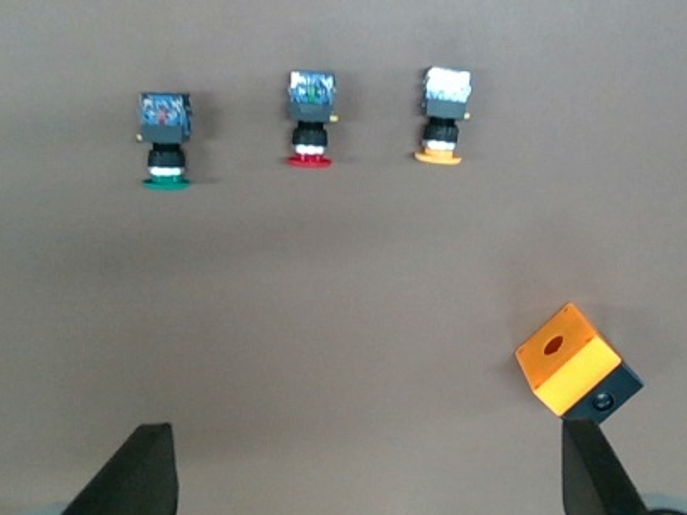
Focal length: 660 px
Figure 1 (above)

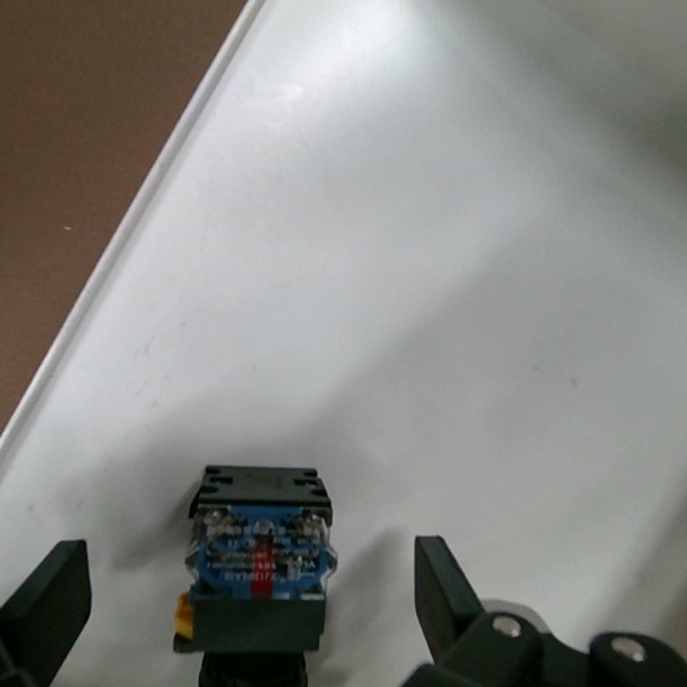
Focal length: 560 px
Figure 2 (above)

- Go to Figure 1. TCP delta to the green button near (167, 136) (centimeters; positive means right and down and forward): (-18.0, -6.2, 36.8)
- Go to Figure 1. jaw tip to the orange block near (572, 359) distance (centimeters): 41.1
